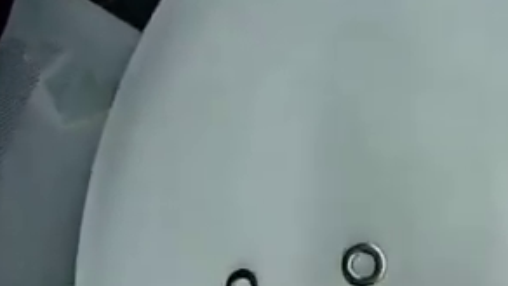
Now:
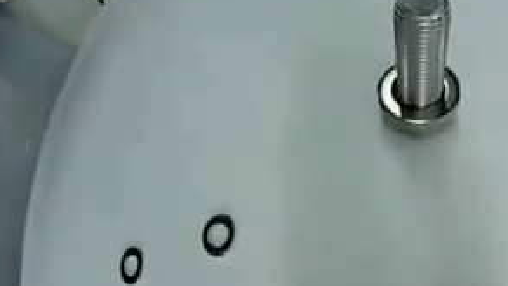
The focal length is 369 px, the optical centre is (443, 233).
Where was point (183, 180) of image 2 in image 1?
[309, 200]
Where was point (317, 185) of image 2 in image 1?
[474, 221]
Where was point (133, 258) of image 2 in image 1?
[242, 282]
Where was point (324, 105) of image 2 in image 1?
[472, 136]
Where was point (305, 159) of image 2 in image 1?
[458, 192]
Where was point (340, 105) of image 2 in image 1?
[489, 138]
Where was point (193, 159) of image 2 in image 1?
[321, 177]
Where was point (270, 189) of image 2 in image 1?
[422, 220]
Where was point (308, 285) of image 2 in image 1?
out of view
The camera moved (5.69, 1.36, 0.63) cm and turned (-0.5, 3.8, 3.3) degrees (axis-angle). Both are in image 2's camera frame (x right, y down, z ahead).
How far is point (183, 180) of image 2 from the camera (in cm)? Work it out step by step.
Match in image 1: (309, 200)
Lens distortion: too large to triangulate
Estimated depth ≈ 15.0 cm
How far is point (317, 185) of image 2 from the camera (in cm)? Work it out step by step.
Match in image 1: (474, 221)
Lens distortion: too large to triangulate
Estimated depth ≈ 15.2 cm
